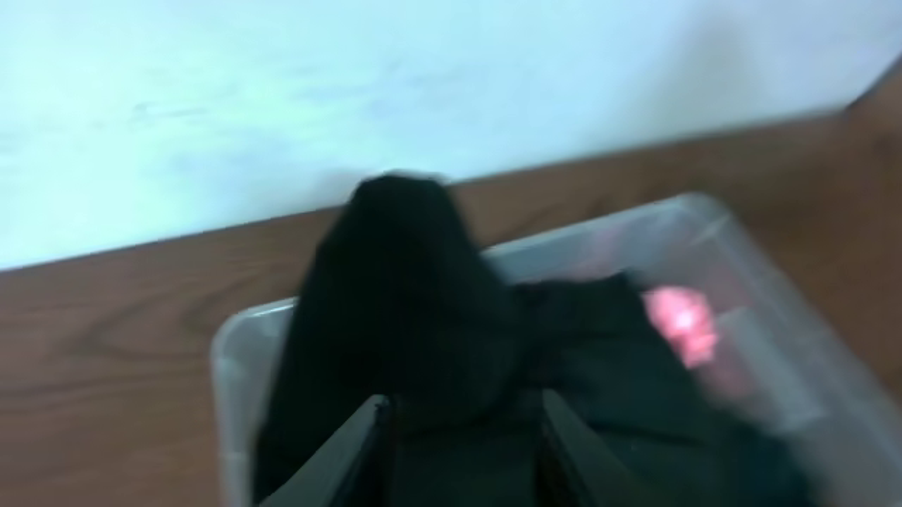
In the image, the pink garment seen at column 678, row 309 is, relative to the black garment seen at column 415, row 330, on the right.
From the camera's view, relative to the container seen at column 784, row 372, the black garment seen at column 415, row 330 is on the left.
